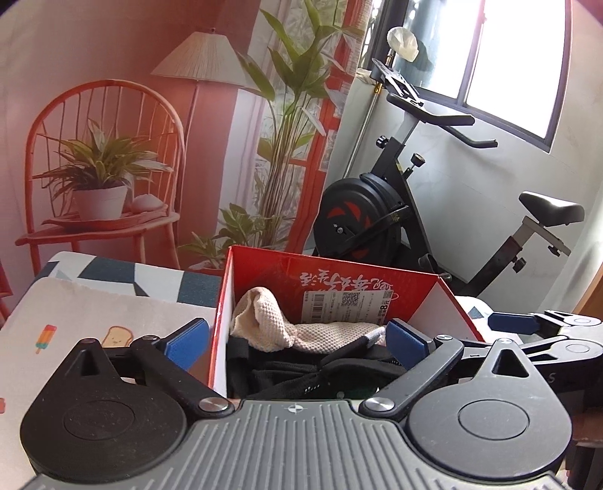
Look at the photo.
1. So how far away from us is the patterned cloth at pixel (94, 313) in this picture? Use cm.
33.1cm or so.
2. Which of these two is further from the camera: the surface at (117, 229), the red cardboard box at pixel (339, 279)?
My answer is the surface at (117, 229).
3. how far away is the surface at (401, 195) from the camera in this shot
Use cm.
103.3cm from the camera.
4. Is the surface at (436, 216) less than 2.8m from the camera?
Yes
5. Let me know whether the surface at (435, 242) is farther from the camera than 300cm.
No
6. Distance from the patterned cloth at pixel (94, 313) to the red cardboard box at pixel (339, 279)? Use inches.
~14.2in
